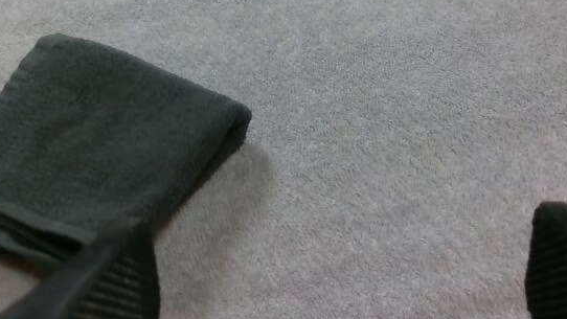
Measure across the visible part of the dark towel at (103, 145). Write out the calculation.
True span ≈ 12.3 cm
Opposite edges: (51, 265), (140, 61)
Span in the image = √((140 − 51)² + (265 − 61)²) = 223 px
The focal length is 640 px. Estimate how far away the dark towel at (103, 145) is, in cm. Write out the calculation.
Distance = focal length × true span ÷ span in the image = 640 × 12.3 ÷ 223 = 35.3 cm
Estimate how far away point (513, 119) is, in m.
0.414
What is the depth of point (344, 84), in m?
0.441
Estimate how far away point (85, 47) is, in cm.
39.1
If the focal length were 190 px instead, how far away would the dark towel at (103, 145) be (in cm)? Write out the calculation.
Distance = focal length × true span ÷ span in the image = 190 × 12.3 ÷ 223 = 10.5 cm
